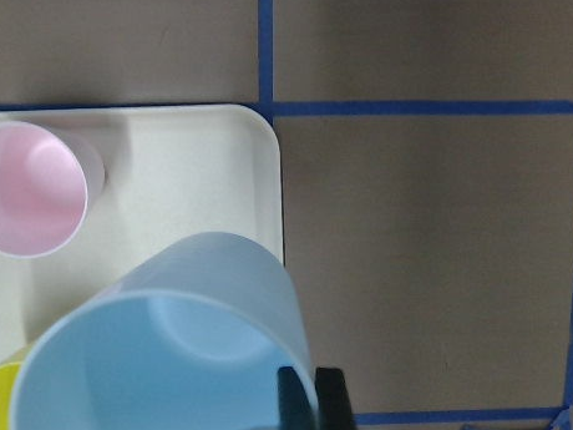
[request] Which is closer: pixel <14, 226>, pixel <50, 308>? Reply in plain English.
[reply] It looks like pixel <14, 226> is nearer.
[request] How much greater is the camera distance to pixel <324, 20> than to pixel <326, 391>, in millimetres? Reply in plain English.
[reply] I'd say 253 mm.
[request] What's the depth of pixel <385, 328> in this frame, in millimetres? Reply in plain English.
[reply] The depth is 448 mm.
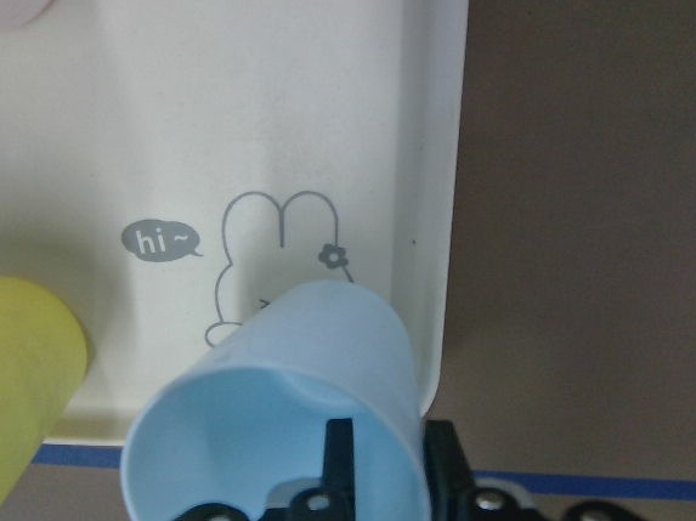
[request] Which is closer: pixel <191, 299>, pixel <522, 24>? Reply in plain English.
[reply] It looks like pixel <522, 24> is nearer.
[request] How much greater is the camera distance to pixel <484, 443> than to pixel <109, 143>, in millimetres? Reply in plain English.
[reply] I'd say 36 mm.
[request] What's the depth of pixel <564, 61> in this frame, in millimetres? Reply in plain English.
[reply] The depth is 184 mm.
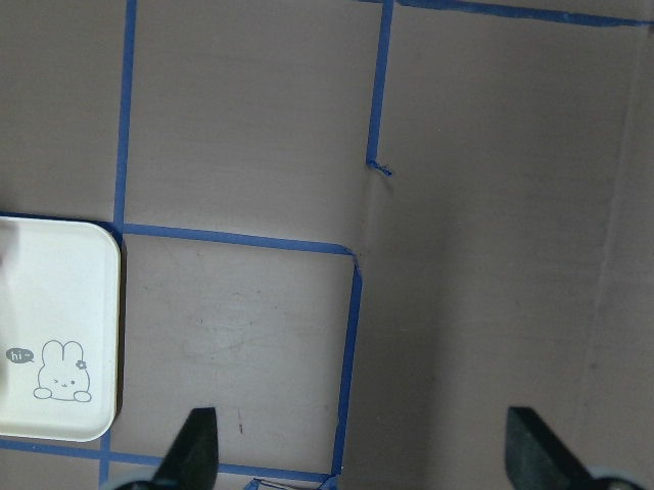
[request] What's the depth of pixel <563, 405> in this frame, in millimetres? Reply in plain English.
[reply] The depth is 482 mm.
